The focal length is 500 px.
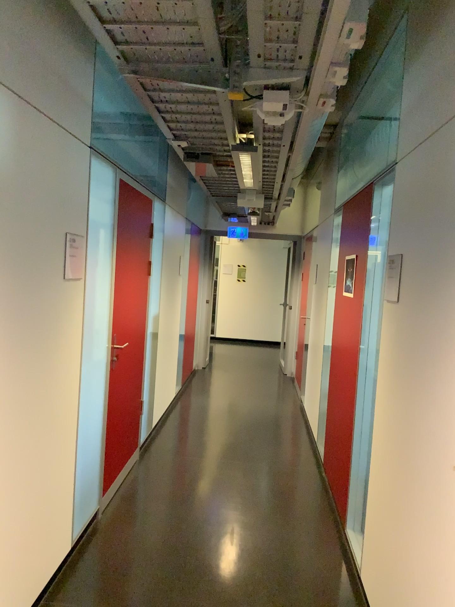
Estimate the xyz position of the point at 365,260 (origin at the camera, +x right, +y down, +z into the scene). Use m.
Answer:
(0.88, -0.23, 3.21)

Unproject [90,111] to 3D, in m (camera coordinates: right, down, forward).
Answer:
(-0.68, -0.92, 2.50)

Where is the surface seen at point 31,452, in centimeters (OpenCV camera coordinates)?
(-80, 64, 206)

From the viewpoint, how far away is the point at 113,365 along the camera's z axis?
3350 mm

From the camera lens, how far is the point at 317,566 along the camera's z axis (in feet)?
9.02

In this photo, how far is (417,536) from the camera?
172 cm

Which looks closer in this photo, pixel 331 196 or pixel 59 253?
pixel 59 253

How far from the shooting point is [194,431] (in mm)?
4816

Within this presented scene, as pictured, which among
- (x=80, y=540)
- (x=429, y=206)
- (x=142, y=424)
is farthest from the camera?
(x=142, y=424)

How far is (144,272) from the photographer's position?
11.7 feet

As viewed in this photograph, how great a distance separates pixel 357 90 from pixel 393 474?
3216 mm

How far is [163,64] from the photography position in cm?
184

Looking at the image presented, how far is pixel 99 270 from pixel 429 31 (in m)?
1.94

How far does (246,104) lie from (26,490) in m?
1.86

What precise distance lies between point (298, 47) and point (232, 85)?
1.32 ft

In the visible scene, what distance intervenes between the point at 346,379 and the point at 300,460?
1224 millimetres

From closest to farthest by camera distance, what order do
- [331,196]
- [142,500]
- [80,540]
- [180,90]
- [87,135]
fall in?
[180,90]
[87,135]
[80,540]
[142,500]
[331,196]

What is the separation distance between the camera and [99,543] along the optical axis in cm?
283

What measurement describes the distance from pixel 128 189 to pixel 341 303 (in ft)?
5.58

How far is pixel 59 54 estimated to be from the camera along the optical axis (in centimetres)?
206

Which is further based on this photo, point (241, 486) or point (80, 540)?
point (241, 486)

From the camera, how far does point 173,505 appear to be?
3.31 meters

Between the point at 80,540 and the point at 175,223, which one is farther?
the point at 175,223
